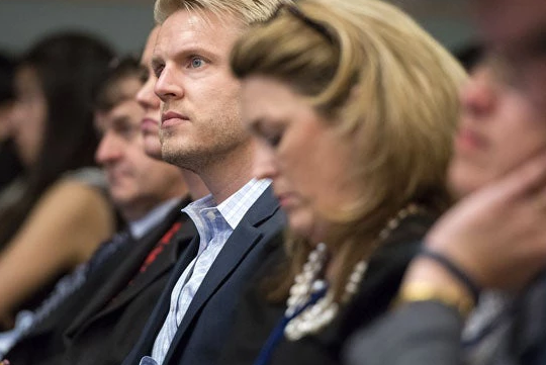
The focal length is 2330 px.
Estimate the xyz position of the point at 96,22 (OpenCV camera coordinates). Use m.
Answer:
(-0.85, -0.77, 11.20)

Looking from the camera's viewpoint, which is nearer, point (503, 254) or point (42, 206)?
point (503, 254)

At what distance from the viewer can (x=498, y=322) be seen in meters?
2.61

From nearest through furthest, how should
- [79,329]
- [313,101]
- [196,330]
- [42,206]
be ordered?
1. [313,101]
2. [196,330]
3. [79,329]
4. [42,206]

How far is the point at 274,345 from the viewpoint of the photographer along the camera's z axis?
10.4ft

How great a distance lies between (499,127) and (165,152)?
207cm

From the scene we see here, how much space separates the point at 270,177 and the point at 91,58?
14.6 ft

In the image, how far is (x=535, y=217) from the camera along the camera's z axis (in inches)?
100

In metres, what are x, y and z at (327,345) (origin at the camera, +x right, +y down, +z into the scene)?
(0.07, 0.21, 3.04)

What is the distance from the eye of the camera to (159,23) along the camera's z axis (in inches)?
201

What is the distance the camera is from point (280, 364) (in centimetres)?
308

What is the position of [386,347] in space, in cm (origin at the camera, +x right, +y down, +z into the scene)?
(13, 18, 257)

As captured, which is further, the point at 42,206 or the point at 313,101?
the point at 42,206

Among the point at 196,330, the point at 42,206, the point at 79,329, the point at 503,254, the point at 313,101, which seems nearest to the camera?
the point at 503,254

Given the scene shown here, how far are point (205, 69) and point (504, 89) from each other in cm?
214

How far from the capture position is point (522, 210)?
2.55 metres

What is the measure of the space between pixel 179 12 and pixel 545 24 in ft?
8.68

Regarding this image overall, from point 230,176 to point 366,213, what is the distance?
1.50 metres

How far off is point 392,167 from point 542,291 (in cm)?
61

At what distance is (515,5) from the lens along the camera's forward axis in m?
2.30

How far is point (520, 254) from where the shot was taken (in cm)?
255

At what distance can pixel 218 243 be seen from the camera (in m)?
4.46

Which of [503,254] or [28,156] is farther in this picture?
[28,156]
